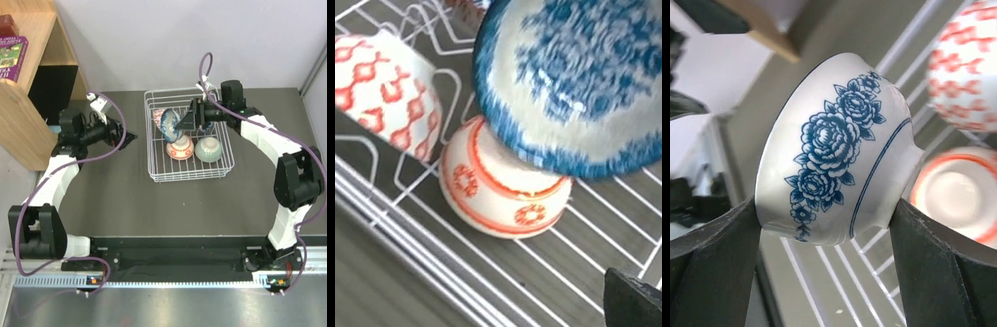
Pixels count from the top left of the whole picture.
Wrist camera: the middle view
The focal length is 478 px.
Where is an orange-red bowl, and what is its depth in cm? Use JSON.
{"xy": [506, 190], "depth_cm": 35.2}
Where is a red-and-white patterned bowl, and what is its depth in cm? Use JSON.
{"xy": [374, 91], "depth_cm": 30.2}
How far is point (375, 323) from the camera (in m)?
0.354
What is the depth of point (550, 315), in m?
0.385
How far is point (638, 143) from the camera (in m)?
0.264
